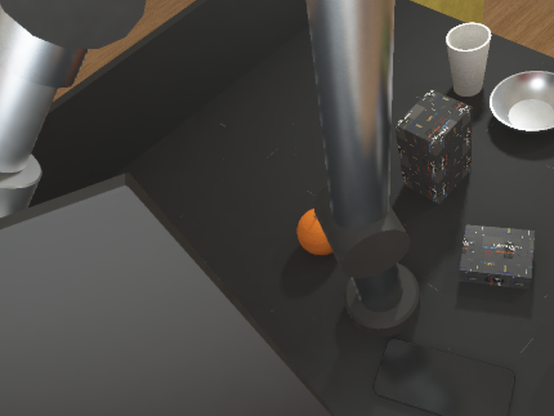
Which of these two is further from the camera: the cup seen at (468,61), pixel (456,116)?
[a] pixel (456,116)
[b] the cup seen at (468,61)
[b] the cup seen at (468,61)

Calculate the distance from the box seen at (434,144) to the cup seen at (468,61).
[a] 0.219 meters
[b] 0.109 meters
[a] 0.219 meters

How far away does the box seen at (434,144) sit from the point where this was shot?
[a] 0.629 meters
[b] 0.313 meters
[a] 0.629 meters

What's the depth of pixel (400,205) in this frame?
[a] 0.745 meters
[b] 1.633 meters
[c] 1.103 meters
[a] 0.745 meters

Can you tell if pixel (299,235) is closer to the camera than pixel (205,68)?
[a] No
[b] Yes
[b] Yes

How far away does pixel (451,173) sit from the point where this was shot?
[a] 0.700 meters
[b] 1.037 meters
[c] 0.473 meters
[a] 0.700 meters

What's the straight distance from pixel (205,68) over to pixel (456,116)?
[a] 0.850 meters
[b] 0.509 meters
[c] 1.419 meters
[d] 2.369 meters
[b] 0.509 meters

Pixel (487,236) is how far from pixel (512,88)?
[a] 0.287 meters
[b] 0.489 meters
[a] 0.287 meters

